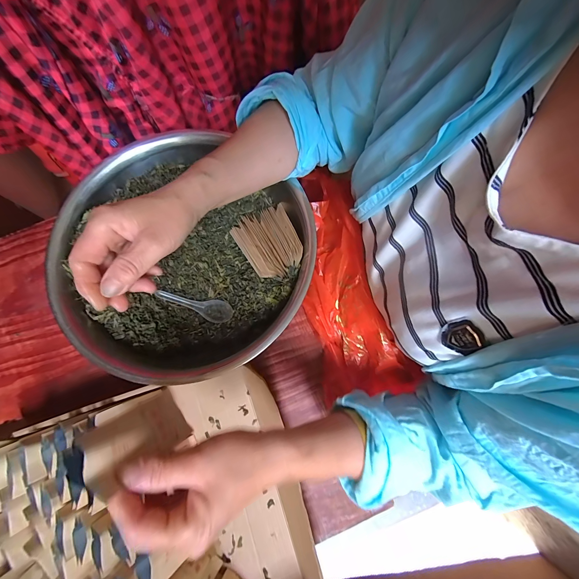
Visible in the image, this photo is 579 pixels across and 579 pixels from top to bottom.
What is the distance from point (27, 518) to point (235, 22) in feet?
2.18

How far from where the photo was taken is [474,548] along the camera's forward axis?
580mm

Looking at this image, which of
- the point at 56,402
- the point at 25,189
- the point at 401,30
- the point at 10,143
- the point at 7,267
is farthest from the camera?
the point at 25,189

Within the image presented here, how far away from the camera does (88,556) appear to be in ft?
0.89

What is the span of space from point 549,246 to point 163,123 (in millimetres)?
479

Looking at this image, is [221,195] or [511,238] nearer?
[511,238]

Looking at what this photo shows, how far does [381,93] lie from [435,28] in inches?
2.48

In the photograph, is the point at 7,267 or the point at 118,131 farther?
the point at 7,267

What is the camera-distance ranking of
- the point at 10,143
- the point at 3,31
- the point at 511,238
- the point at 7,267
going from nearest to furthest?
the point at 511,238
the point at 3,31
the point at 10,143
the point at 7,267

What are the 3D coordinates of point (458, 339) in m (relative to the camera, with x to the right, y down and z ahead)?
(0.132, 0.040, 0.212)

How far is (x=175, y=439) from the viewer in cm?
25.4

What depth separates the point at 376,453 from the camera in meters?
0.24

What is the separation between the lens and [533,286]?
17.4 cm

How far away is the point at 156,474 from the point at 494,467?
25.6cm

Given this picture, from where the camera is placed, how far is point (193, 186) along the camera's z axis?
259mm

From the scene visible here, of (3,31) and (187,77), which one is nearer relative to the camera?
(3,31)

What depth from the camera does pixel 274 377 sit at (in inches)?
15.81

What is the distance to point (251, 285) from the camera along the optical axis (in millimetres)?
376

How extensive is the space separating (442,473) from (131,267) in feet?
1.09

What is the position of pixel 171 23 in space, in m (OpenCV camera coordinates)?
(-0.140, -0.317, 0.322)

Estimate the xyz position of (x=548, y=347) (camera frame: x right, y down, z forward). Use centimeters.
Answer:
(15.5, 3.5, 16.2)

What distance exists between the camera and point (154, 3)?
0.32 metres

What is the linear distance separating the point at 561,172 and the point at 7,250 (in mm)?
699
